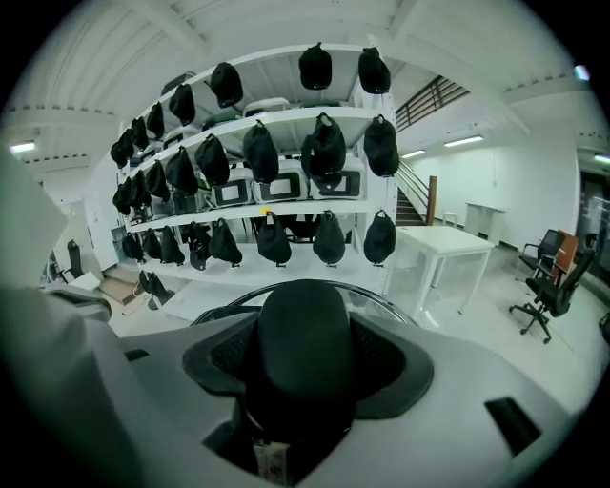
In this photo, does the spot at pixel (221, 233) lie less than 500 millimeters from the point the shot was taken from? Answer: no
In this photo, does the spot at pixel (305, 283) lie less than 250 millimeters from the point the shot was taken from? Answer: yes
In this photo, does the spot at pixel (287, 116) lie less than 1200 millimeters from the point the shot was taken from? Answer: yes
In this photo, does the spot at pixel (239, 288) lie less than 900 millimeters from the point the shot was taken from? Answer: no
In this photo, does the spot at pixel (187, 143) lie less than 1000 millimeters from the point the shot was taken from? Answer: yes
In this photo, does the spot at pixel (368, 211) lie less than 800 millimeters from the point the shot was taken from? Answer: yes
